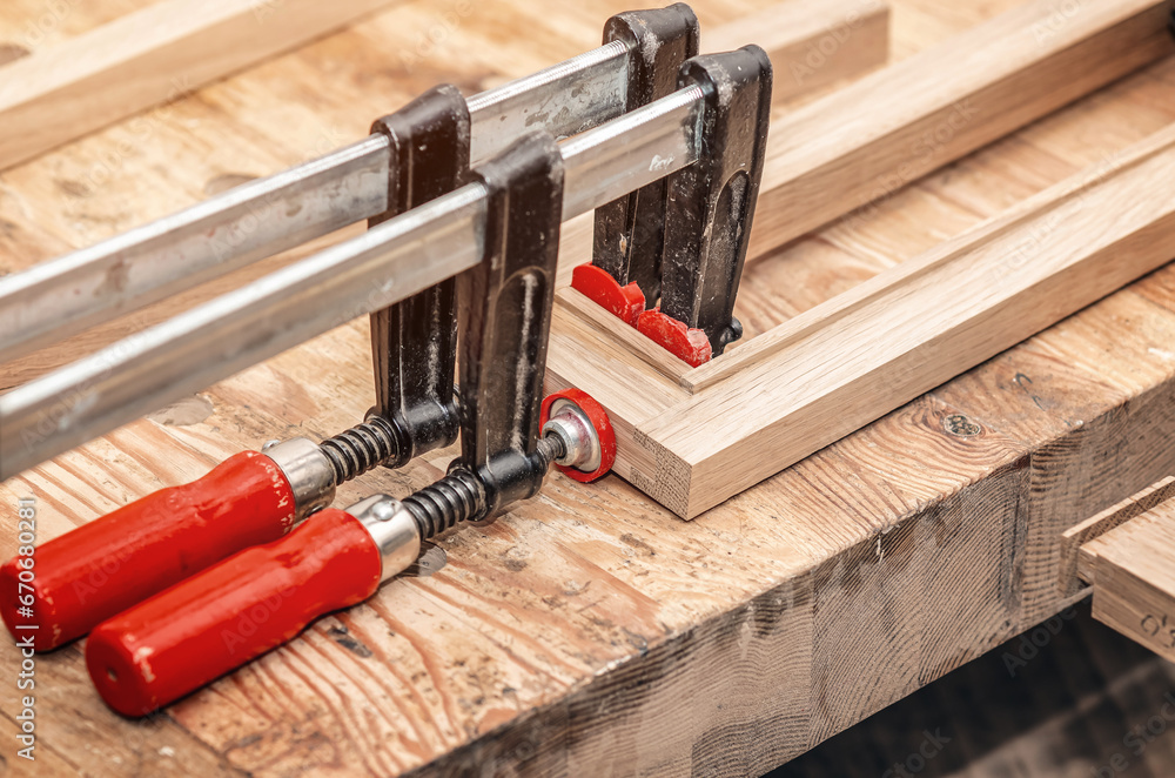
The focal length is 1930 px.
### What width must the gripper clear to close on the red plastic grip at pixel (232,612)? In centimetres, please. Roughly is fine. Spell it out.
three centimetres

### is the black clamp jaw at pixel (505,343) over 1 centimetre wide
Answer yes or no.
yes

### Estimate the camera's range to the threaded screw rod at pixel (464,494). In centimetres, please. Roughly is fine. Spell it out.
fifty-seven centimetres

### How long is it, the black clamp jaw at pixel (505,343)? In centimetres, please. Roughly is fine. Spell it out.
eleven centimetres

